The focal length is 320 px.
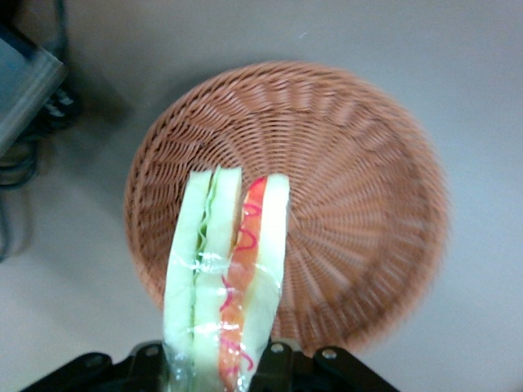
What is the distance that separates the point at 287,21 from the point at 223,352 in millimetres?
283

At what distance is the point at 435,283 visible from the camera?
0.346m

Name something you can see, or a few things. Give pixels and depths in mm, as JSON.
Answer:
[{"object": "sandwich", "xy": [227, 278], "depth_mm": 118}, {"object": "basket", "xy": [352, 204], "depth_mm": 315}]

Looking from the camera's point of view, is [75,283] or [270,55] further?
[75,283]

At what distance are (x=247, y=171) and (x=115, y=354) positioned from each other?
293mm

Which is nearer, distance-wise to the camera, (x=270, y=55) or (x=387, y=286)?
(x=270, y=55)

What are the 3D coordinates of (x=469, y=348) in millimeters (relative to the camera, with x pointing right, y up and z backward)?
(237, -171, -364)

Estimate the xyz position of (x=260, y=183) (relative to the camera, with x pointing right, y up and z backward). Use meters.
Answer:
(-0.001, 0.007, -0.138)

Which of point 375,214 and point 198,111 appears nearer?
point 198,111

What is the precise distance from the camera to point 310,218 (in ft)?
1.058

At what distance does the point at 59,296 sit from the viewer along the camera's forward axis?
0.379 metres

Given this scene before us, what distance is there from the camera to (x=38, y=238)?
1.183 ft

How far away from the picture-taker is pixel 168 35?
297mm

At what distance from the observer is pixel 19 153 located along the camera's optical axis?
1.061ft

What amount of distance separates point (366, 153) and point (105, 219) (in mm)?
284

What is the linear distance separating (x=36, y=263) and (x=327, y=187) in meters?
0.346

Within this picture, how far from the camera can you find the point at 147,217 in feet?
0.988

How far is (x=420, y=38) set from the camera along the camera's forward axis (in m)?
0.285
